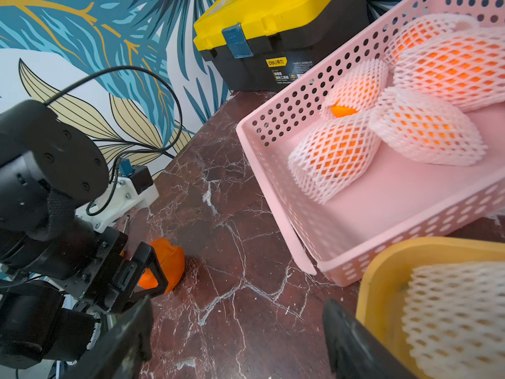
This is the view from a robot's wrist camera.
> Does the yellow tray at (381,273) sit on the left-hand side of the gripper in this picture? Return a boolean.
False
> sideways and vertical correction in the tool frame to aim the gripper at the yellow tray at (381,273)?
0.112 meters to the right, 0.040 meters down
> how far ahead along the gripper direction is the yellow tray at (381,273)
Roughly 0.058 meters
